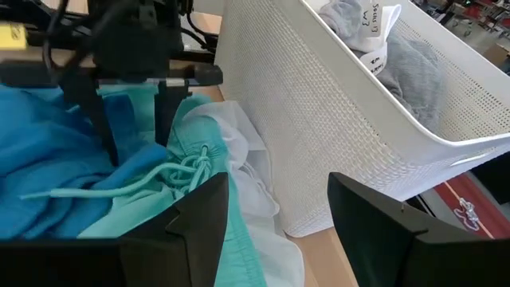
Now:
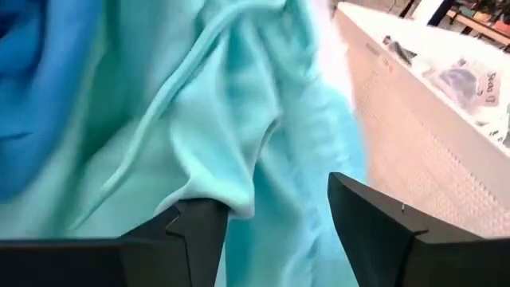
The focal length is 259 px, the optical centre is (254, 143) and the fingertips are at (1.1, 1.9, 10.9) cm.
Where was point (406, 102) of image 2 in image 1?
[296, 29]
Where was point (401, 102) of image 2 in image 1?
[293, 30]
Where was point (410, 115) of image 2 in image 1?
[300, 42]
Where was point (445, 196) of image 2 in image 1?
[327, 114]
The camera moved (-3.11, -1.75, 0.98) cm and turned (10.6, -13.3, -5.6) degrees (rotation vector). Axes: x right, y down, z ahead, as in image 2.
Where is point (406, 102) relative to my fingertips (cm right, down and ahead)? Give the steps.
Same point in image 1: (296, 29)
Lens distortion: small
With the camera's turn undone = (296, 29) rotated by (-10.6, 13.3, 5.6) degrees = (366, 84)
Parallax in x = 366 − 406 = -40 px
Pixels from centre = 366 − 254 = 112 px
Depth = (focal length × move right − pixels from centre × move ahead) ÷ parallax = (259 × (-3.11) − 112 × 0.98) ÷ (-40) = (-805.49 − 109.76) ÷ (-40) = -915.25 ÷ (-40) = 22.9 cm
Right of the camera ≈ 13.6 cm
Down from the camera ≈ -3.7 cm
Offset = (right, down, depth) − fingertips = (13.6, -3.7, 22.9) − (1.1, 1.9, 10.9) = (12.5, -5.6, 12.0) cm
Would the fingertips close on that exact spot? no
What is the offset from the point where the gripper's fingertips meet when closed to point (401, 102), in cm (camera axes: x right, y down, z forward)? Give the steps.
Same point in image 1: (293, 30)
Lens distortion: small
With the camera's turn undone = (293, 30) rotated by (-10.6, 13.3, 5.6) degrees = (362, 85)
Parallax in x = 362 − 401 = -39 px
Pixels from centre = 362 − 254 = 108 px
Depth = (focal length × move right − pixels from centre × move ahead) ÷ parallax = (259 × (-3.11) − 108 × 0.98) ÷ (-39) = (-805.49 − 105.84) ÷ (-39) = -911.33 ÷ (-39) = 23.4 cm
Right of the camera ≈ 13.4 cm
Down from the camera ≈ -3.8 cm
Offset = (right, down, depth) − fingertips = (13.4, -3.8, 23.4) − (1.1, 1.9, 10.9) = (12.3, -5.7, 12.5) cm
Would the fingertips close on that exact spot? no
